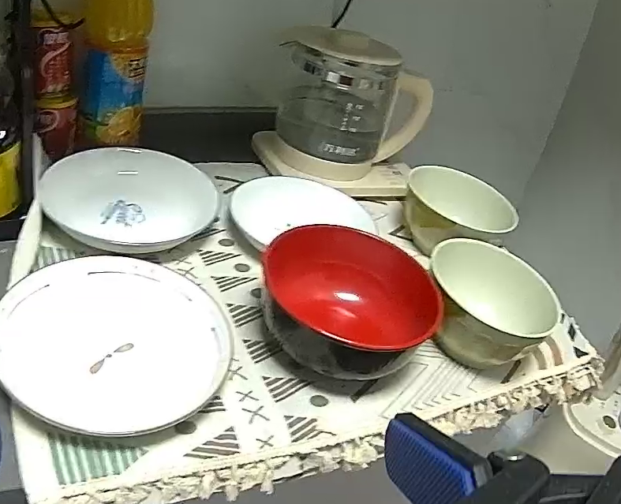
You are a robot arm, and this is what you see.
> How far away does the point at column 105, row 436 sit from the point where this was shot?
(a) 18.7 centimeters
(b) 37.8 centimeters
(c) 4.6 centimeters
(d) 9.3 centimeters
b
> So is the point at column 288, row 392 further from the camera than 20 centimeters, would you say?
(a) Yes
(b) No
a
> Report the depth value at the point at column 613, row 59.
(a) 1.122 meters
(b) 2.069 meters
a
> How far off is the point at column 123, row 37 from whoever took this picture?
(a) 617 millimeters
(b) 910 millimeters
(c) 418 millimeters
a
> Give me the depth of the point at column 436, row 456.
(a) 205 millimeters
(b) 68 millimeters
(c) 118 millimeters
c
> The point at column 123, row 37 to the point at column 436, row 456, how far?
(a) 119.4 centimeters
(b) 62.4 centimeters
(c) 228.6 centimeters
b
